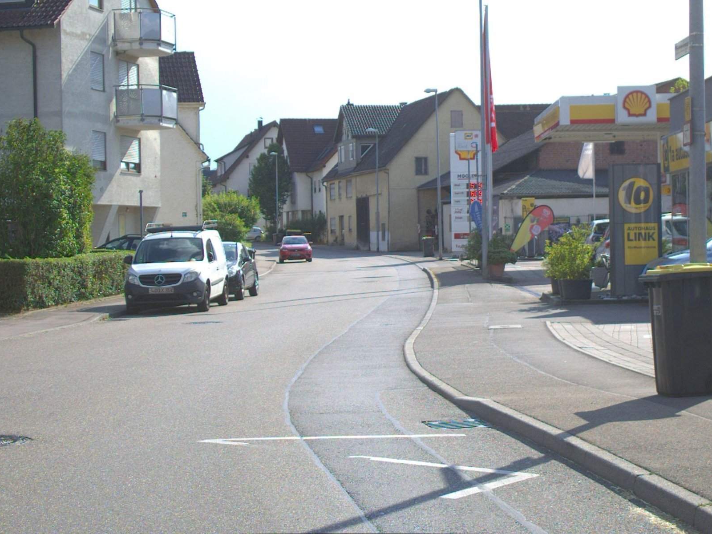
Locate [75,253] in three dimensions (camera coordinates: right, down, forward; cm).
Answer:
(-680, -33, 3698)

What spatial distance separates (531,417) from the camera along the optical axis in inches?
451

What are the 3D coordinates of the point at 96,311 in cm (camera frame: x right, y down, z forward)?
(-520, 88, 3051)

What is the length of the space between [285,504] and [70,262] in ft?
82.5

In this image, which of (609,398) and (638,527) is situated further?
(609,398)

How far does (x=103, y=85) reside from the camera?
53.3 metres

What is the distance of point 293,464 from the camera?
390 inches

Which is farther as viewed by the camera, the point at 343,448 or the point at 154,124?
the point at 154,124

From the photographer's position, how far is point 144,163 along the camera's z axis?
56.9 m

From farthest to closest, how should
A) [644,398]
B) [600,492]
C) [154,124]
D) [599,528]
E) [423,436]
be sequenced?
[154,124] > [644,398] > [423,436] > [600,492] > [599,528]

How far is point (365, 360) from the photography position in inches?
717

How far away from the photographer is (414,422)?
12201 millimetres

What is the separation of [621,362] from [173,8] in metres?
45.8

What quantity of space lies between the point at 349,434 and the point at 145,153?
46.6 m

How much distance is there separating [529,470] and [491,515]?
1493 millimetres

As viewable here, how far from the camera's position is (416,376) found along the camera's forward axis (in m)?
15.8

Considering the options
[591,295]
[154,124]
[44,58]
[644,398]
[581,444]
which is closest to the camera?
[581,444]

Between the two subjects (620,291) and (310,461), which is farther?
(620,291)

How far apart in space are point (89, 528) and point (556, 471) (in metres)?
3.14

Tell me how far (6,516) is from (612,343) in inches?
463

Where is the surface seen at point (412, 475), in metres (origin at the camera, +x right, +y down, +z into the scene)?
(0.35, 1.29, 9.49)

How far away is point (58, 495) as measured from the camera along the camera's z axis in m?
8.79

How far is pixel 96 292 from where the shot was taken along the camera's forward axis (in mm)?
35826
